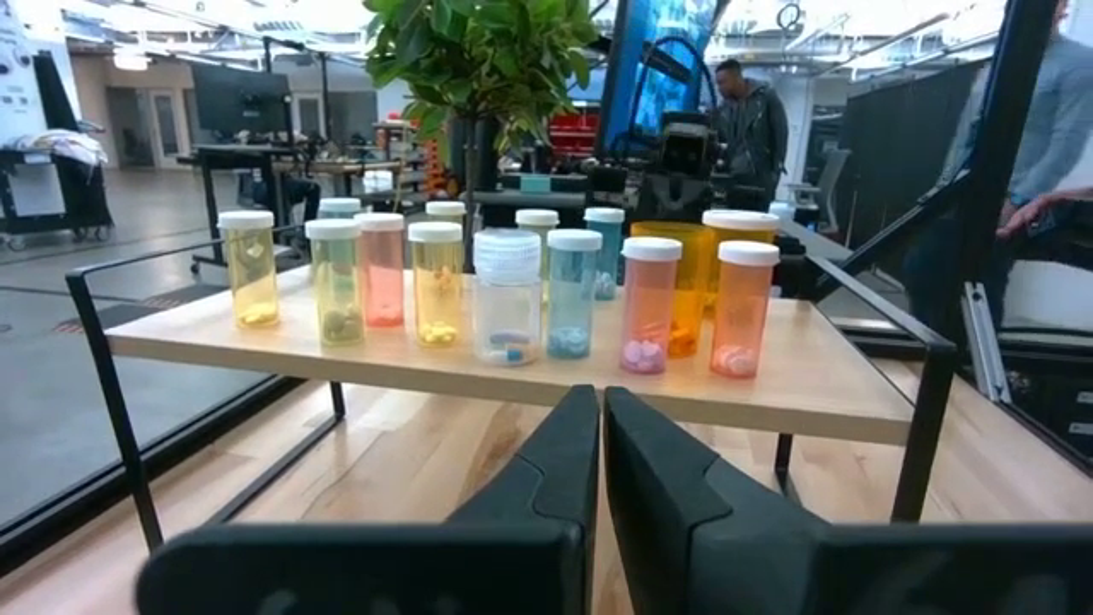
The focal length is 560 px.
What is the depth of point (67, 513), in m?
0.409
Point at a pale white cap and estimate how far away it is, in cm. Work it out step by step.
Location: (642, 248)
Edges: (622, 249), (682, 249)
Span in the image = 682 - 622 = 60 px
Real span ≈ 2.8 cm
Depth = focal length * real span / span in the image = 560 * 2.8 / 60 = 26.1 cm
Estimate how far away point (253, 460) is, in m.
0.511
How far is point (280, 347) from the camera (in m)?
0.284
